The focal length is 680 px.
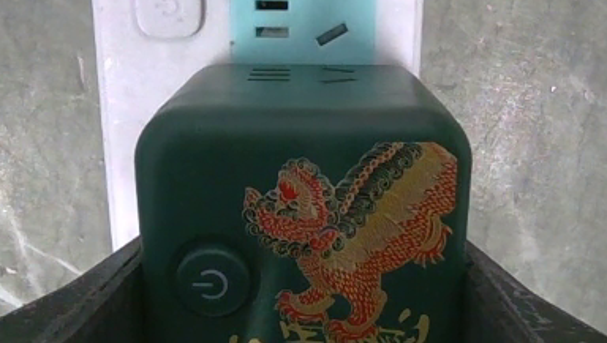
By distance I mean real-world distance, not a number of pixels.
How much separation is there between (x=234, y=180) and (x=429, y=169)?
1.24 inches

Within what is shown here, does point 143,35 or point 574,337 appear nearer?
point 574,337

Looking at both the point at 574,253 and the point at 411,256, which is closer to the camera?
the point at 411,256

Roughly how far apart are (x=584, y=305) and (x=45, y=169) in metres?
0.174

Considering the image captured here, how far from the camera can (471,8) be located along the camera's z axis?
0.189 meters

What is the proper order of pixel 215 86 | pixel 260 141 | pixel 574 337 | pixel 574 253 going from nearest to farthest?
1. pixel 574 337
2. pixel 260 141
3. pixel 215 86
4. pixel 574 253

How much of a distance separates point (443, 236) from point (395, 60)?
63 millimetres

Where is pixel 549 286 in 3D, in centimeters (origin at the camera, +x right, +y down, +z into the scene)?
(7.9, 3.7, 21.6)

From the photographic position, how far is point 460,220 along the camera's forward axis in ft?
0.369

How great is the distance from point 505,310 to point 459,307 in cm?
1.9

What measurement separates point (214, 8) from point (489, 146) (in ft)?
0.303

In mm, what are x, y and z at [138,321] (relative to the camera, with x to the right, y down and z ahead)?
(-23, 21, 95)

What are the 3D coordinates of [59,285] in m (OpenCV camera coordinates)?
(-0.075, 0.035, 0.215)

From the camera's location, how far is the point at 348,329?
0.381ft

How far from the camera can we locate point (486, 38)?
0.630 feet

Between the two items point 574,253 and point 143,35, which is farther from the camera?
point 574,253

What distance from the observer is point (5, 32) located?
0.630 ft

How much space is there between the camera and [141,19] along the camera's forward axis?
15.8 centimetres

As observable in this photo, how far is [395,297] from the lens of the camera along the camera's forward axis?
4.53 inches

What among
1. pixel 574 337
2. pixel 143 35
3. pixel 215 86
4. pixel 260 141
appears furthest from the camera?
pixel 143 35

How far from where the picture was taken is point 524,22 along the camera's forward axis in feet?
0.626

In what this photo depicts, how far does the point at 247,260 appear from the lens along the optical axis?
0.375 feet
